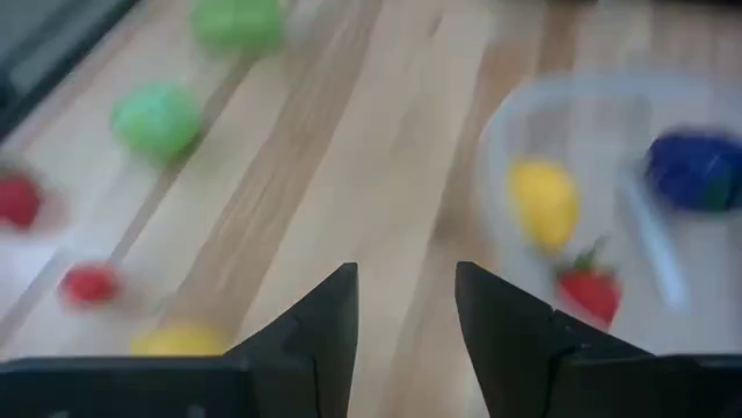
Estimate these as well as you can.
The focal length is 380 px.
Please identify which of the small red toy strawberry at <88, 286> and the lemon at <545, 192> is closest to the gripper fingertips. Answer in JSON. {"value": "lemon"}
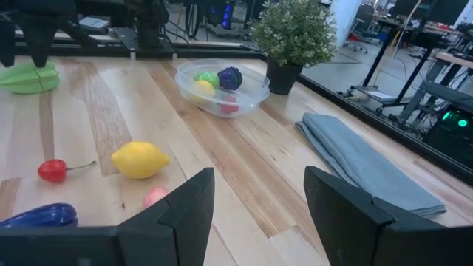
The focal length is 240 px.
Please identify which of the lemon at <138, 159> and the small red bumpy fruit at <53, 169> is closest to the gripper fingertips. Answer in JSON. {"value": "lemon"}
